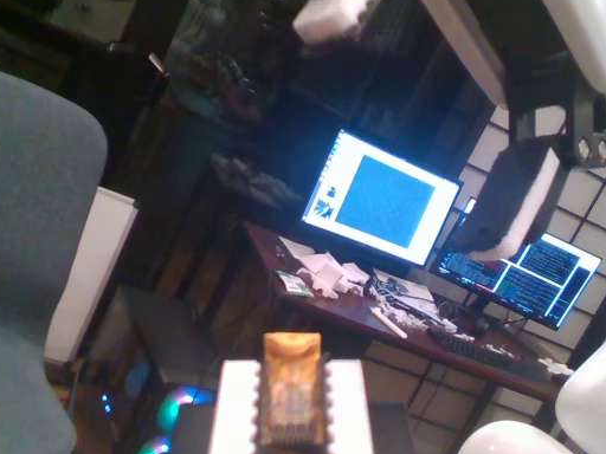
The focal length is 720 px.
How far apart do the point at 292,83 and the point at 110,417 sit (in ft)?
4.599

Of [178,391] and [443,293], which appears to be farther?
[443,293]

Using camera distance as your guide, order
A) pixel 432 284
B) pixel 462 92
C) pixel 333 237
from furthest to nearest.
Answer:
1. pixel 462 92
2. pixel 432 284
3. pixel 333 237

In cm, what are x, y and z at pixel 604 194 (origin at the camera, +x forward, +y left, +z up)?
(274.2, -113.8, 12.3)

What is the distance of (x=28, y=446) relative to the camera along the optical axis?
1.239 m

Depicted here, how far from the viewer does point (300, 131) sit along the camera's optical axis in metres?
2.720

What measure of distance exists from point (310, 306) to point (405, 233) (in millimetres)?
673

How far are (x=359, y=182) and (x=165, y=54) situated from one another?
33.66 inches

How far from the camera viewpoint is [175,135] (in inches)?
100.75

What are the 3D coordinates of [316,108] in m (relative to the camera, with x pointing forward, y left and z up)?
(2.723, -0.051, 0.450)

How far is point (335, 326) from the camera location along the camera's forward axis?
5.858 ft

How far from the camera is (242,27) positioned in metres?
2.571

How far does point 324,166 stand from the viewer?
7.092ft

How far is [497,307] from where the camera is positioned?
2.620 meters

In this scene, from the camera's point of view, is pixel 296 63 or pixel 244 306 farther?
pixel 296 63

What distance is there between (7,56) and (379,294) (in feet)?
4.701

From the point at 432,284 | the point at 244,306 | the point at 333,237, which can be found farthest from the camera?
the point at 432,284

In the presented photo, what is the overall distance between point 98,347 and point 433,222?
3.634 ft

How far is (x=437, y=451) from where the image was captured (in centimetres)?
278.1

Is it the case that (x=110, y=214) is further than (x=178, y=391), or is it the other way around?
(x=110, y=214)

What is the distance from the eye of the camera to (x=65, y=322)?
218.2cm

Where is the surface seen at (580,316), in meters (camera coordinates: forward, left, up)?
(2.852, -1.088, -0.350)

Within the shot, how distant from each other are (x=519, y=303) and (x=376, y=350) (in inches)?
20.27
